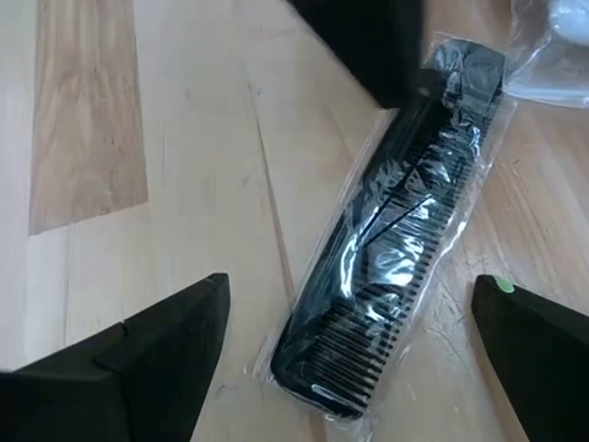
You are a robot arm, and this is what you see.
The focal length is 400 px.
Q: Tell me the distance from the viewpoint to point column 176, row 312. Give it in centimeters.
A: Approx. 8.1 cm
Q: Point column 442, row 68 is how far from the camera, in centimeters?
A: Approx. 12.9 cm
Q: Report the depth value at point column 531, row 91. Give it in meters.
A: Approx. 0.124 m
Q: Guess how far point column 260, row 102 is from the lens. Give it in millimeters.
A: Approx. 145 mm
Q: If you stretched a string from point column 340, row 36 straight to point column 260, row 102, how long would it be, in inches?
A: Approx. 1.9 in
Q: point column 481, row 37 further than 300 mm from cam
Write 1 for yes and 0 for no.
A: 0
